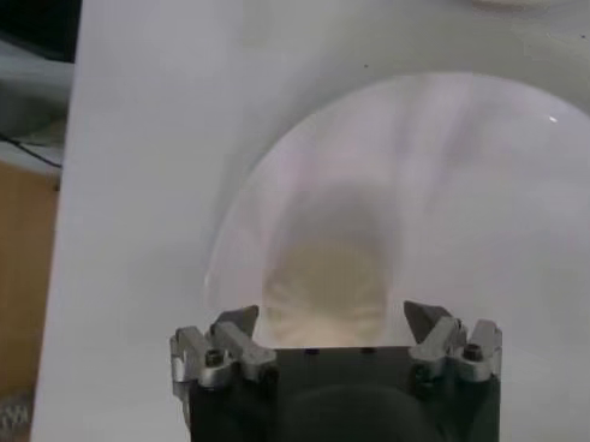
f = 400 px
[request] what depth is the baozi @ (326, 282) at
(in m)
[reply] 0.273 meters
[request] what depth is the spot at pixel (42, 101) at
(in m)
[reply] 0.903 meters
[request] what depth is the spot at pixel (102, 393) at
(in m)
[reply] 0.285 meters
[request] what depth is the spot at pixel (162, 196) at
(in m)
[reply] 0.284 meters
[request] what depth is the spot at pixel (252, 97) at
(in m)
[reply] 0.281 meters
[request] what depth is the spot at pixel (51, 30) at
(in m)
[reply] 0.740 meters
